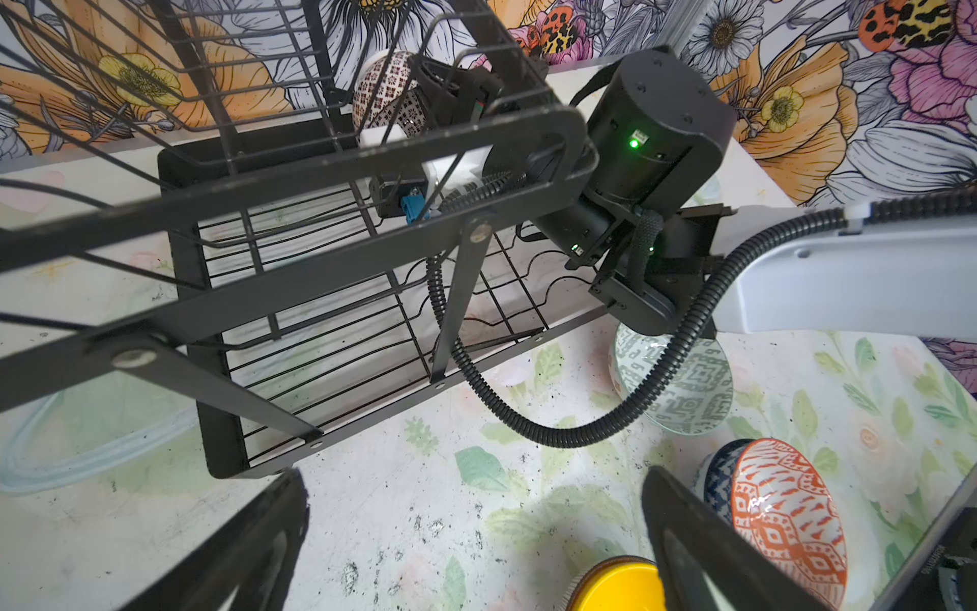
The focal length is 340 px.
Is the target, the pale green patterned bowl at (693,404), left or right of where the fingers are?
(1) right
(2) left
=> (1) right
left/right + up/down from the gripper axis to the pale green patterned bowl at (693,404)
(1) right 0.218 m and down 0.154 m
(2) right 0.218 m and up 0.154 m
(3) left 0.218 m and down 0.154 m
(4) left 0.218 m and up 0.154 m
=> (1) right 0.218 m and down 0.154 m
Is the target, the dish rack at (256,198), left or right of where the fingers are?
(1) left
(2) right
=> (1) left
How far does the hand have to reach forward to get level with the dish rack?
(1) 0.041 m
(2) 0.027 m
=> (2) 0.027 m
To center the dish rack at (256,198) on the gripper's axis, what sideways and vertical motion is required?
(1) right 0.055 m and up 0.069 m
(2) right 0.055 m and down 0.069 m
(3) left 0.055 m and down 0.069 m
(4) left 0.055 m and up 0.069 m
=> (4) left 0.055 m and up 0.069 m
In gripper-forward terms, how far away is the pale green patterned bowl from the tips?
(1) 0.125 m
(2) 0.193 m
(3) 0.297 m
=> (2) 0.193 m
